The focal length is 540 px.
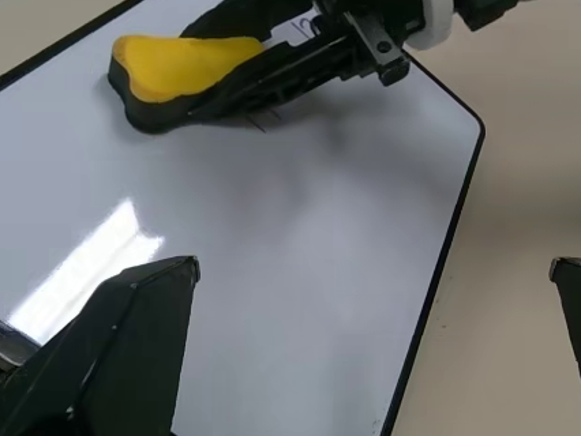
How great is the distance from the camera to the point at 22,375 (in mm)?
65

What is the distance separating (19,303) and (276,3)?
0.537 ft

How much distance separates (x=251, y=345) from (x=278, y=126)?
112 mm

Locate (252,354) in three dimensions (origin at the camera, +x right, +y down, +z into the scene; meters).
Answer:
(-0.014, 0.052, 0.203)

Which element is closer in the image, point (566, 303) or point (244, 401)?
point (566, 303)

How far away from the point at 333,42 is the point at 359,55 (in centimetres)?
1.2

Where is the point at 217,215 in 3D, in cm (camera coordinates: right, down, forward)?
(-3.0, -0.1, 22.4)

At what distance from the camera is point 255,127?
258 mm

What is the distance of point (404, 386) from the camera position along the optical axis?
0.230m

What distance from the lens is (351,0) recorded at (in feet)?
0.699

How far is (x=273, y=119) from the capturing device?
266 millimetres

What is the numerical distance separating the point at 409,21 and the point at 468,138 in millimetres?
140

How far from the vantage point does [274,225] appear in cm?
23.6

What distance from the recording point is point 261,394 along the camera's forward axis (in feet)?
0.647

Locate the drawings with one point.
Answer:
(300, 29)

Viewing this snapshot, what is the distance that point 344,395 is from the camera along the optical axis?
0.701ft

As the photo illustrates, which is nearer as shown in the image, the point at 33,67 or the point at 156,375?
the point at 156,375
